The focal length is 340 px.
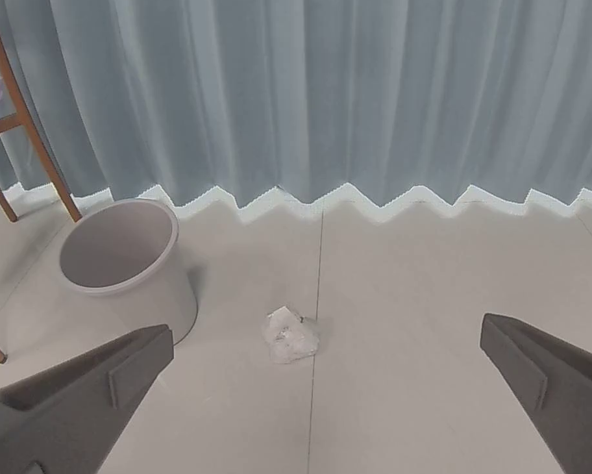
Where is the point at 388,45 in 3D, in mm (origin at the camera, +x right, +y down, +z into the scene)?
(188, -388, 593)

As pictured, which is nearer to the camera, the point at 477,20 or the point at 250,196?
the point at 477,20

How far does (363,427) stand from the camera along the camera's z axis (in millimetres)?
539

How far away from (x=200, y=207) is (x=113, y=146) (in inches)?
11.92

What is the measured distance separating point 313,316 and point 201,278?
0.279 m

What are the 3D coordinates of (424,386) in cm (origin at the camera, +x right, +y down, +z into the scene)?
(22.4, 27.8, 57.1)

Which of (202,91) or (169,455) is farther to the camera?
(202,91)

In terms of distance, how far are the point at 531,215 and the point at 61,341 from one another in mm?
1232

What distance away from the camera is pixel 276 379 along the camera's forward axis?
61.5 centimetres

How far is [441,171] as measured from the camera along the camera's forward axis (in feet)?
2.737

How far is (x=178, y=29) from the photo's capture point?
26.54 inches

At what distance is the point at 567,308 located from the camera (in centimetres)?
61.4

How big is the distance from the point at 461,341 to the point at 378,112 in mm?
528

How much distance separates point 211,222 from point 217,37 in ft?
1.596

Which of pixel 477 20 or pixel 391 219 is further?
pixel 391 219

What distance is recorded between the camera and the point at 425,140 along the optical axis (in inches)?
30.92

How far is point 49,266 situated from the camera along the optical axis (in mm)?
830

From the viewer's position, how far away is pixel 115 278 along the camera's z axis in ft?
2.256

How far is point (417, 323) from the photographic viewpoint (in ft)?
2.169

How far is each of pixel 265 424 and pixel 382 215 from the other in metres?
0.578

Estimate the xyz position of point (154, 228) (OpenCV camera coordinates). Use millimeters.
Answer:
(-289, -9, 670)
